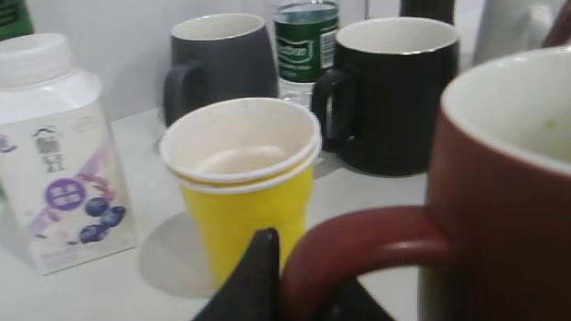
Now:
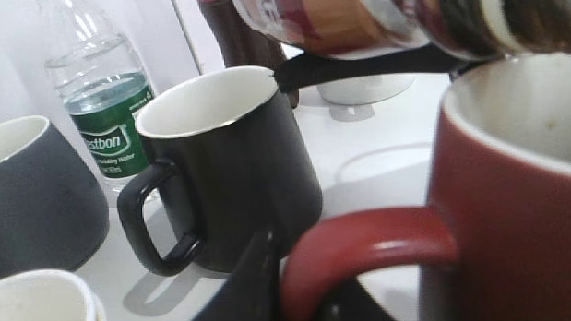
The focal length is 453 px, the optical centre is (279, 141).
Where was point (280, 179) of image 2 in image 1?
[431, 111]
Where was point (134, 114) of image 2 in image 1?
[323, 35]
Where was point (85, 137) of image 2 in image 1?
[279, 42]
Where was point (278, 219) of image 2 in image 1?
[417, 141]
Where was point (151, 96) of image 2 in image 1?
[338, 25]
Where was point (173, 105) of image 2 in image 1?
[361, 34]
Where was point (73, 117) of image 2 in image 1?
[276, 24]
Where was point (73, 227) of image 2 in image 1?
hidden
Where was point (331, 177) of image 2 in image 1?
hidden
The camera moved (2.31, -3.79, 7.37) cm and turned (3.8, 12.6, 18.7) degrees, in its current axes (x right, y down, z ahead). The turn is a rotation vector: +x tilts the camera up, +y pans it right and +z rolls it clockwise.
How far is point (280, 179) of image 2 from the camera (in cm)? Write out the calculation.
In image 1: (431, 111)
Lens distortion: small
Without the rotation = (431, 111) rotated by (-3.8, -12.6, -18.7) degrees = (316, 112)
Parallax in y = 112 - 179 = -67 px
Pixels from centre = 112 - 141 = -29 px
Depth = (focal length × move down - pixels from centre × move ahead) / parallax = (453 × (-3.79) - (-29) × 7.37) / (-67) = (-1716.87 - (-213.73)) / (-67) = -1503.14 / (-67) = 22.4 cm
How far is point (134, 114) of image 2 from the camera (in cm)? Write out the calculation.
In image 1: (323, 35)
Lens distortion: small
Without the rotation = (323, 35) rotated by (-3.8, -12.6, -18.7) degrees = (193, 73)
Parallax in x = 193 - 134 = 59 px
Pixels from centre = 193 - 279 = -86 px
Depth = (focal length × move right - pixels from centre × move ahead) / parallax = (453 × 2.31 - (-86) × 7.37) / 59 = (1046.43 - (-633.82)) / 59 = 1680.25 / 59 = 28.5 cm
